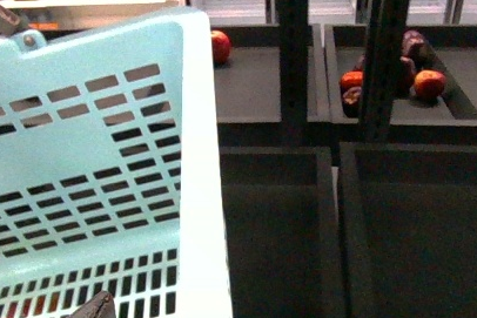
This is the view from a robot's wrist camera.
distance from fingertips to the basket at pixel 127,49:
28 cm
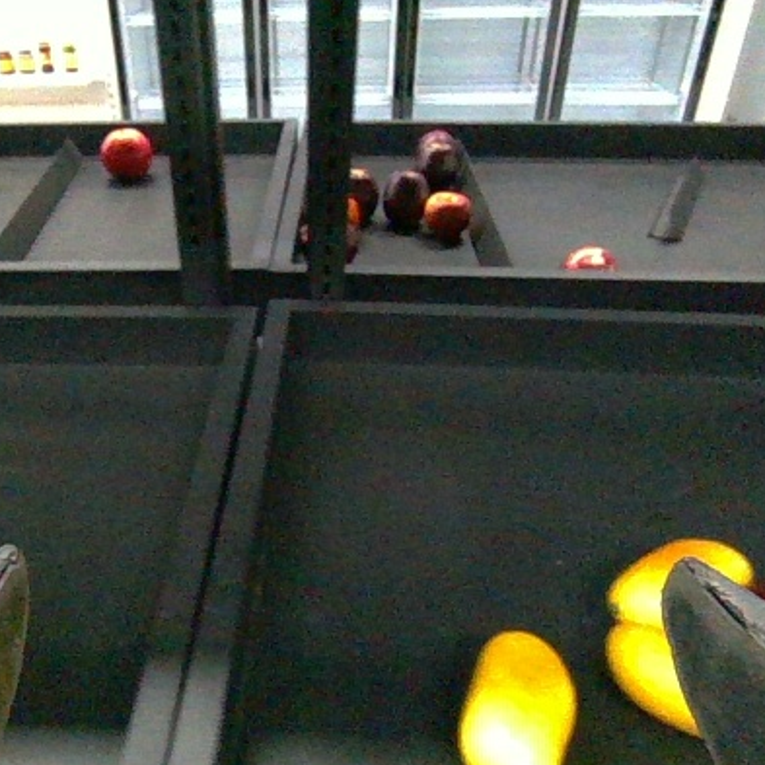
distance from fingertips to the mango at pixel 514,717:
41 cm
